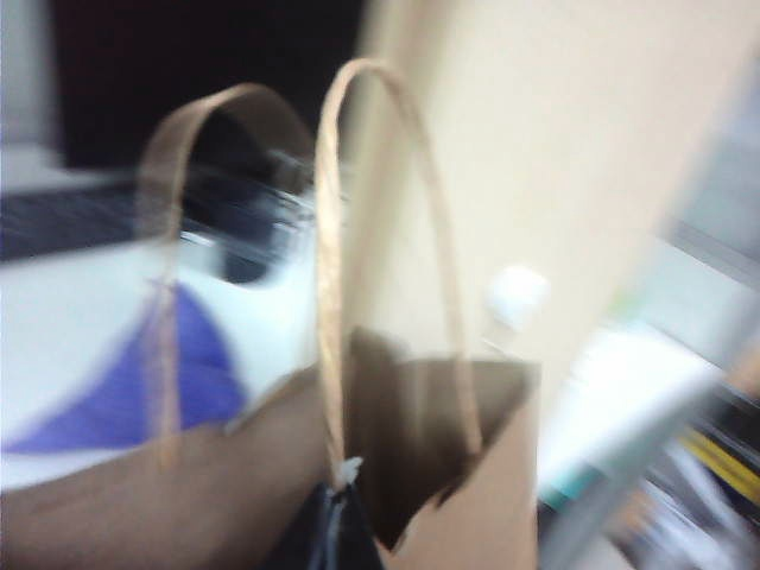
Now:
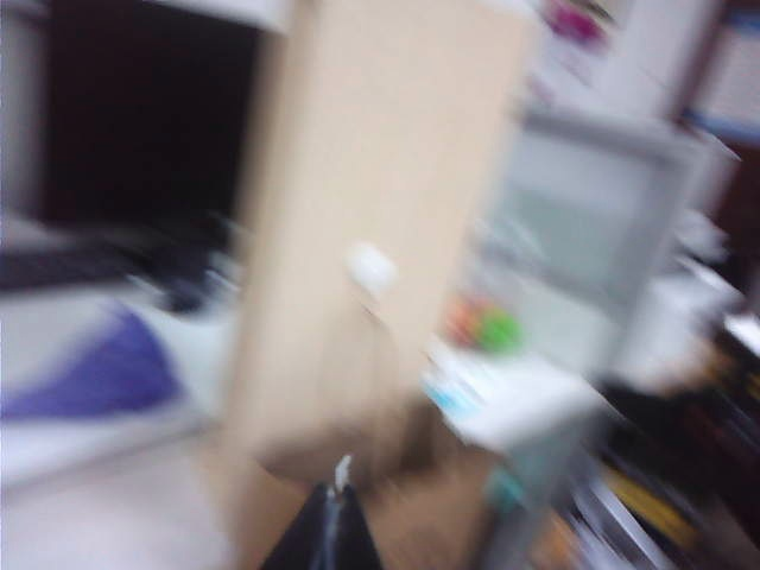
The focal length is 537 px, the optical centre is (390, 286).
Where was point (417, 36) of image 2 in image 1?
out of view
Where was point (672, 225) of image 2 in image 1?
out of view
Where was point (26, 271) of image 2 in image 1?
[48, 223]
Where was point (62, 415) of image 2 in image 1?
[96, 442]
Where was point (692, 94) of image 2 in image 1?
out of view
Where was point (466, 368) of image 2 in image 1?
hidden
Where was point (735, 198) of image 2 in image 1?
out of view
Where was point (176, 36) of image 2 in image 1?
out of view
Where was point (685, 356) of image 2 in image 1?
out of view
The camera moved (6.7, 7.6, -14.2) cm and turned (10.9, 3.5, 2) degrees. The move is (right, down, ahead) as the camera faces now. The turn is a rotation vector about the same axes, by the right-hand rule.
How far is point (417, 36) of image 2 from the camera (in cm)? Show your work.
Same point in image 1: out of view, so can't triangulate
Estimated depth: about 38.9 cm
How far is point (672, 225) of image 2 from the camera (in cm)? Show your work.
Same point in image 1: out of view, so can't triangulate
Estimated depth: about 83.4 cm
